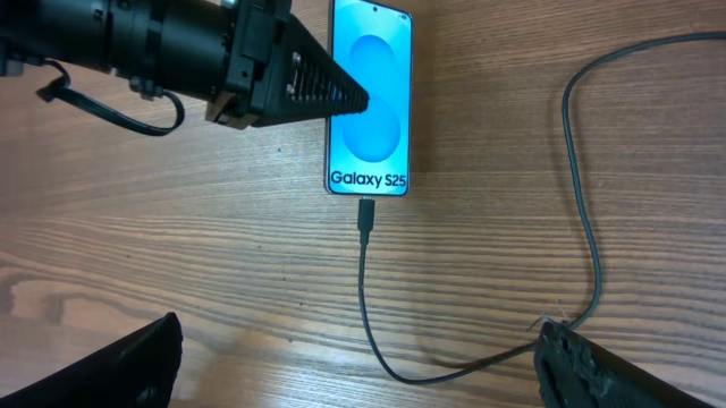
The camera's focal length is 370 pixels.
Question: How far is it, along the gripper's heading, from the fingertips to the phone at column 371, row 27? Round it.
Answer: About 23 cm

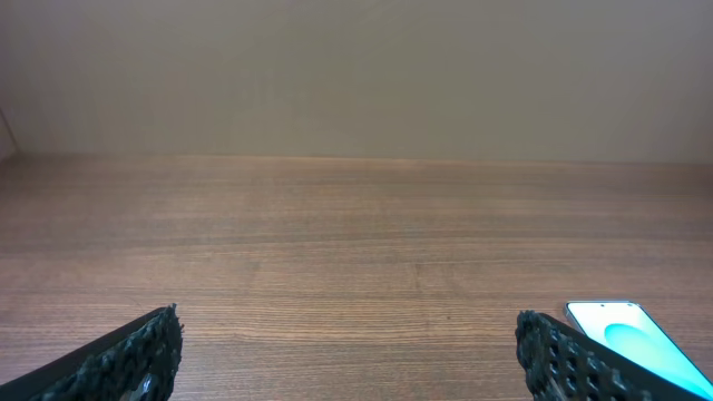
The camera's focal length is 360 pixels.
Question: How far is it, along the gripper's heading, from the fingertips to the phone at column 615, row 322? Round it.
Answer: About 17 cm

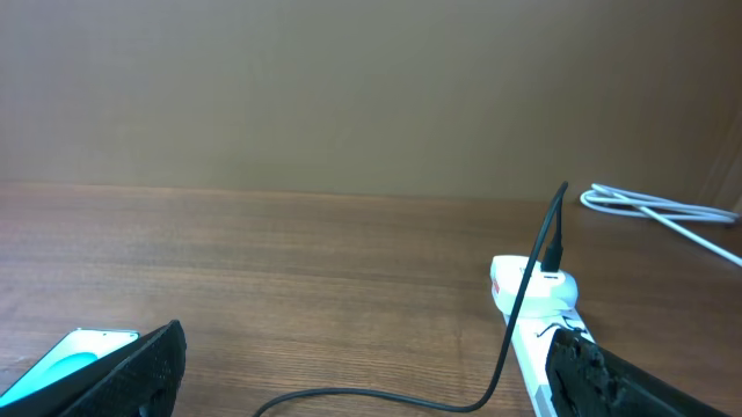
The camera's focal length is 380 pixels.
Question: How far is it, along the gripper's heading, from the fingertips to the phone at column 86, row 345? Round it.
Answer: About 17 cm

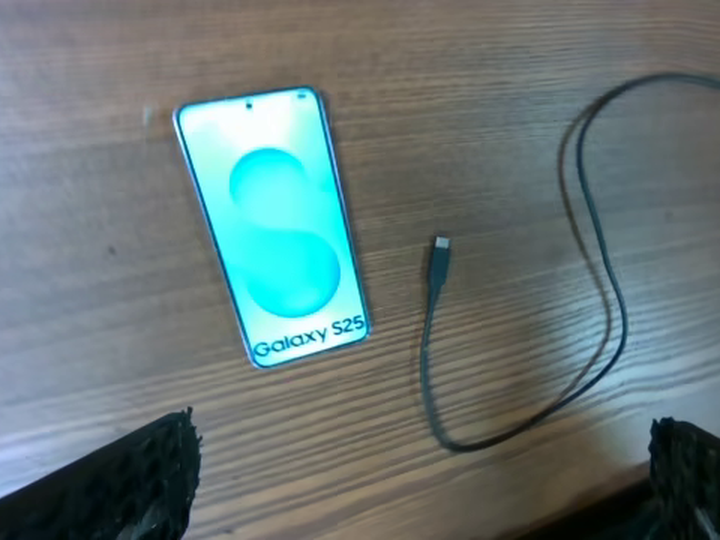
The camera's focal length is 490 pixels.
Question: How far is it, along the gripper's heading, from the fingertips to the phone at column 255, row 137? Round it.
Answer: About 18 cm

